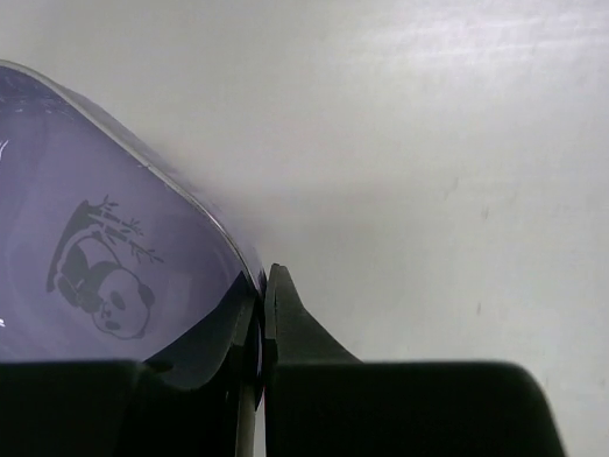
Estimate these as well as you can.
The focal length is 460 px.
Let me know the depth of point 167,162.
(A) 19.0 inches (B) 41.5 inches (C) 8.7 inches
C
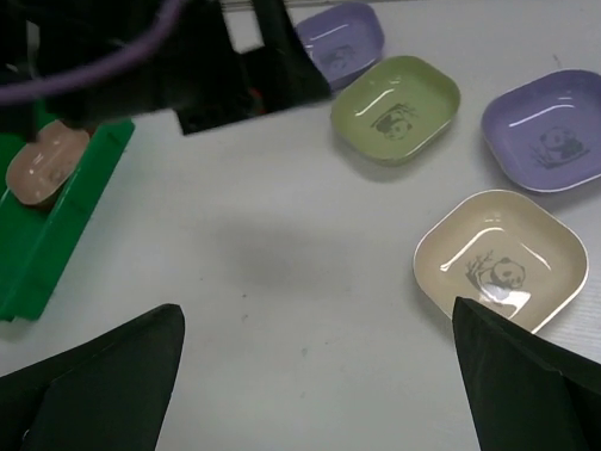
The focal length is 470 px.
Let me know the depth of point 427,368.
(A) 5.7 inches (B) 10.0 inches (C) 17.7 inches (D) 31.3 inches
C
